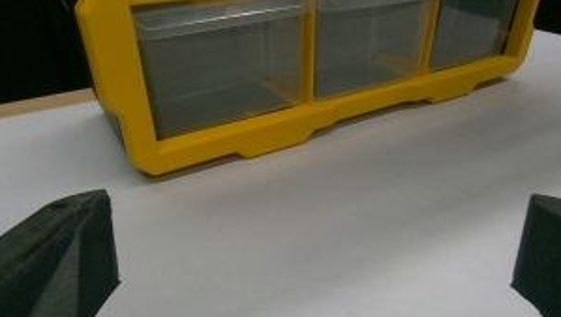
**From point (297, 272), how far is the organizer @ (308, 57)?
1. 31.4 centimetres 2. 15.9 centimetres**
2

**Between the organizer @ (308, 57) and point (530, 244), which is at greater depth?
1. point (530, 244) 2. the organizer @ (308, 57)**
2

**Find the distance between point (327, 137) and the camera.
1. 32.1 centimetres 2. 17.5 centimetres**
1

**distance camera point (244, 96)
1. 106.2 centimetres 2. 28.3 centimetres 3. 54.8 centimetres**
2

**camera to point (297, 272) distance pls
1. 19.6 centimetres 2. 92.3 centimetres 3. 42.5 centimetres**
1

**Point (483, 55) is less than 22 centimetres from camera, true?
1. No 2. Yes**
1

